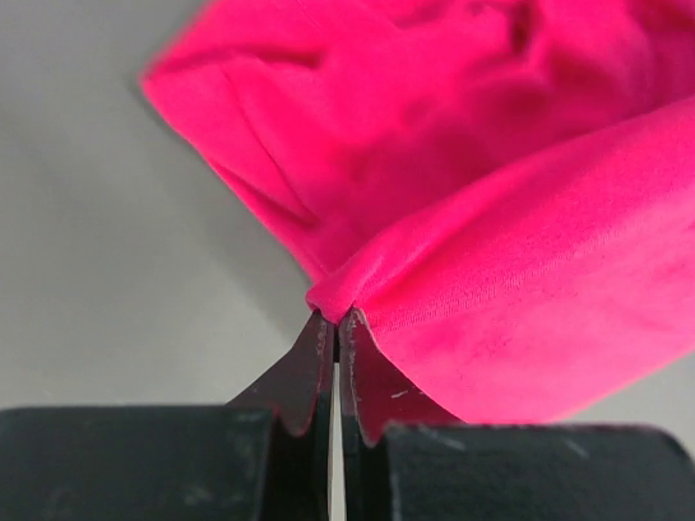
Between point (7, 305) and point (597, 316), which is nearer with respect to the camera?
point (7, 305)

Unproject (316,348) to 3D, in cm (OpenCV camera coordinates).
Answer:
(-0.7, 1.9, 10.8)

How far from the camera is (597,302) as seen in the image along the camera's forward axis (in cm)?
21.7

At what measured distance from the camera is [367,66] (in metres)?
0.191

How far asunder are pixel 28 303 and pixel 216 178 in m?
0.087

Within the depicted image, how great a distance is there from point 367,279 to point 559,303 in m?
0.103

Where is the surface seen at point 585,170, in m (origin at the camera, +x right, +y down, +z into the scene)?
(0.075, -0.029, 0.159)

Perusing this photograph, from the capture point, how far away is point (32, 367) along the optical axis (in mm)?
193

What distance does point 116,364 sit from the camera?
202mm

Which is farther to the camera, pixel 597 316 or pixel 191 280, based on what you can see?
pixel 597 316

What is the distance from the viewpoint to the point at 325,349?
4.27 inches

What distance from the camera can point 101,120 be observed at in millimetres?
178

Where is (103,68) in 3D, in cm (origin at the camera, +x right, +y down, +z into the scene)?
(-8.7, -6.9, 17.4)

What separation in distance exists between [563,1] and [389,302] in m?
0.150

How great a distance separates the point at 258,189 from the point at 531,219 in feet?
0.328

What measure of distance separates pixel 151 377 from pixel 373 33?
166 millimetres

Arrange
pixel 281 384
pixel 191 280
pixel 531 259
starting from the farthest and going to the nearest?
pixel 191 280, pixel 531 259, pixel 281 384

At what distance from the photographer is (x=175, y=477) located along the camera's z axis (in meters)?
0.031

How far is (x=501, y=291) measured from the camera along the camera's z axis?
158mm

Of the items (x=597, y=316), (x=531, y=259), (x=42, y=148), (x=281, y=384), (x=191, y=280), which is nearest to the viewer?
(x=281, y=384)

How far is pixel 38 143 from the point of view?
175 millimetres

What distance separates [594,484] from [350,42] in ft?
0.606

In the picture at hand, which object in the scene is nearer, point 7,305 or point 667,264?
point 7,305
